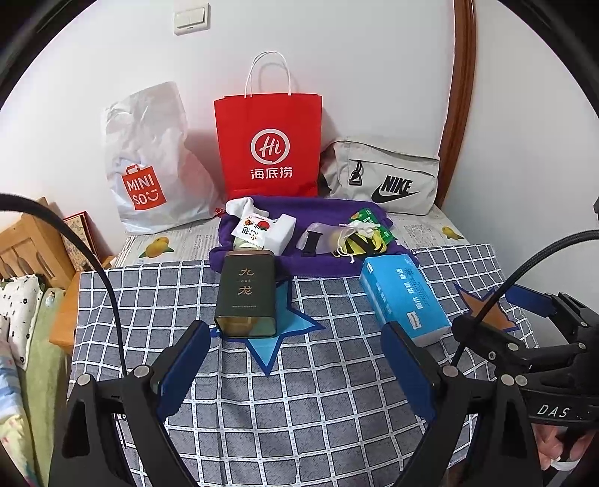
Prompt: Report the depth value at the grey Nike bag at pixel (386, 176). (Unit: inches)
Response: approx. 20.2 in

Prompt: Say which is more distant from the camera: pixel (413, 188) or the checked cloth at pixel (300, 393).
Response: pixel (413, 188)

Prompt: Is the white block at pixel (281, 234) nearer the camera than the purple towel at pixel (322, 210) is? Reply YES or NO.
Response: YES

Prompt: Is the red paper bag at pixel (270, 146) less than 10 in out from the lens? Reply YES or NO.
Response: NO

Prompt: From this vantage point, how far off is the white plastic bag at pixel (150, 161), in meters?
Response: approx. 0.342 m

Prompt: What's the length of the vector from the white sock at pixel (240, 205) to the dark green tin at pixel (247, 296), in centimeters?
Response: approx. 21.8 cm

